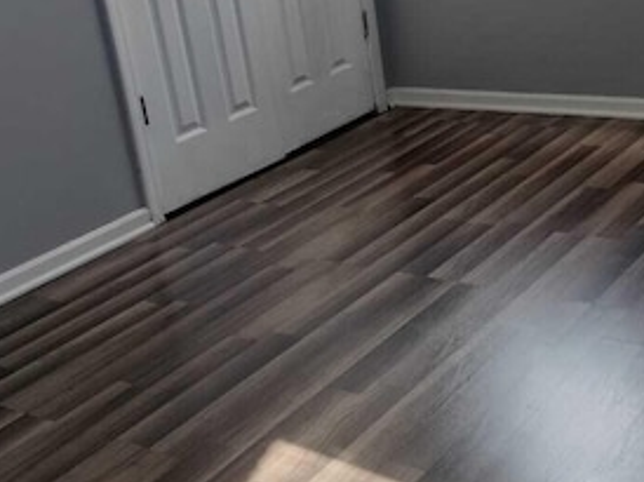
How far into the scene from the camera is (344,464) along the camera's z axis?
6.74 feet

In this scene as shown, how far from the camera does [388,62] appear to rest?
14.3ft

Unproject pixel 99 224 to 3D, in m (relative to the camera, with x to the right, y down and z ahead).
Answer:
(-0.67, -0.05, 3.35)

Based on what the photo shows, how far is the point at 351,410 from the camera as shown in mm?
2228

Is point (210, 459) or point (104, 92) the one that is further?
point (104, 92)

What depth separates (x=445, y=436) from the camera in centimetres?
207

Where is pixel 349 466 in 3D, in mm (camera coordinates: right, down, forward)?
(54, 428, 2045)

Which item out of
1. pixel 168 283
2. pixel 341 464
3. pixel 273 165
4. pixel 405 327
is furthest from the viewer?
pixel 273 165

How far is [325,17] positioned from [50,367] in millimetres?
1887

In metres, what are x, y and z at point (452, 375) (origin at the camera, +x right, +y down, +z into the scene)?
(0.28, 0.29, 2.28)

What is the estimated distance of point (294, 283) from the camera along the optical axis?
2.88 metres

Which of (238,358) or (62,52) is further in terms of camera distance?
(62,52)

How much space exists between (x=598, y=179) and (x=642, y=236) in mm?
489

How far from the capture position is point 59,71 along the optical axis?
3.16 metres

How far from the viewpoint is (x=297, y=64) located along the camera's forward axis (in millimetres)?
3925

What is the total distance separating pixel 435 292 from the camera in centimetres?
267

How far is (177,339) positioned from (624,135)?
5.79 feet

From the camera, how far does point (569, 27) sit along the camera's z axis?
12.4 feet

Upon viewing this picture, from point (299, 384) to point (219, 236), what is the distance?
1.05 meters

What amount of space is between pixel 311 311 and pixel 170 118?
3.52 feet

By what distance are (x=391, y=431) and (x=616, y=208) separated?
121cm

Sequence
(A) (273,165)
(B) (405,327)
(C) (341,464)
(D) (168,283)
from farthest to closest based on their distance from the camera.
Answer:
(A) (273,165) → (D) (168,283) → (B) (405,327) → (C) (341,464)
